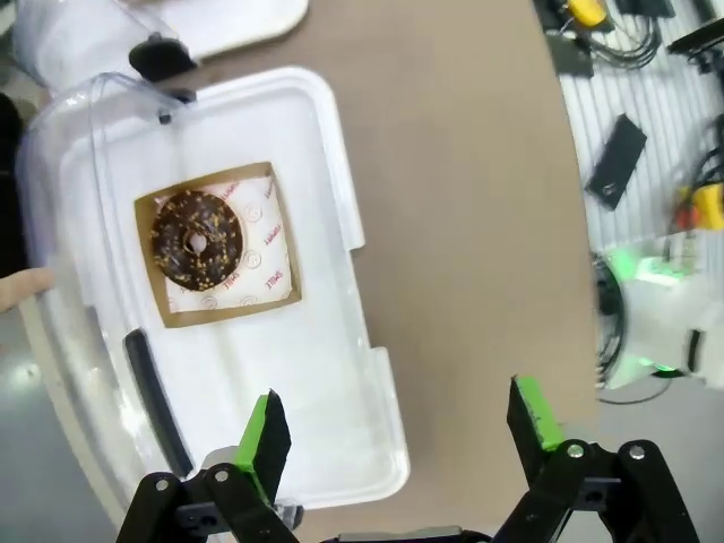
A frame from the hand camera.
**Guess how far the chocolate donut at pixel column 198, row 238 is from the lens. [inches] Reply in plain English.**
Seen from the camera, the chocolate donut at pixel column 198, row 238 lies at a depth of 14.1 inches.

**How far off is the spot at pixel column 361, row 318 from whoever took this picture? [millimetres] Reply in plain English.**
The depth of the spot at pixel column 361, row 318 is 387 millimetres.

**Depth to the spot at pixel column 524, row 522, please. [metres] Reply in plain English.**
From where the picture was taken, the spot at pixel column 524, row 522 is about 0.072 metres away.

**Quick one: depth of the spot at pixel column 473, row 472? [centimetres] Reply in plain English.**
From the lens, the spot at pixel column 473, row 472 is about 44.4 centimetres away.

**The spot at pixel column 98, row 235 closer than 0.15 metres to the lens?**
nope

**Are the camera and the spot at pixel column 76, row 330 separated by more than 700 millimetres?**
nope

